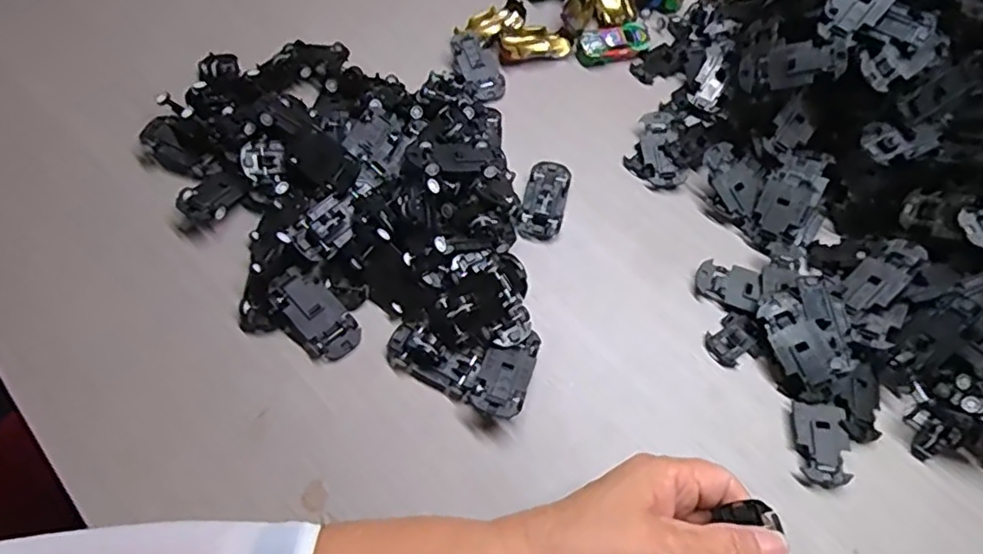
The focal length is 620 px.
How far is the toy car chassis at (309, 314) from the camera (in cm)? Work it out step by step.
Endpoints: (275, 278), (346, 355)
Real span ≈ 6.5 cm
Span in the image = sqrt((346 - 275)^2 + (355 - 278)^2) = 105 px
Depth = focal length * real span / span in the image = 620 * 6.5 / 105 = 38.4 cm
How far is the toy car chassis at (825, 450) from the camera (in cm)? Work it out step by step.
Endpoints: (815, 404), (828, 488)
Real span ≈ 5.0 cm
Span in the image = sqrt((828 - 815)^2 + (488 - 404)^2) = 85 px
Depth = focal length * real span / span in the image = 620 * 5.0 / 85 = 36.5 cm
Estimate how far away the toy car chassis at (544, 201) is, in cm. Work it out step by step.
Endpoints: (552, 161), (535, 239)
Real span ≈ 5.7 cm
Span in the image = sqrt((552 - 535)^2 + (239 - 161)^2) = 80 px
Depth = focal length * real span / span in the image = 620 * 5.7 / 80 = 44.2 cm
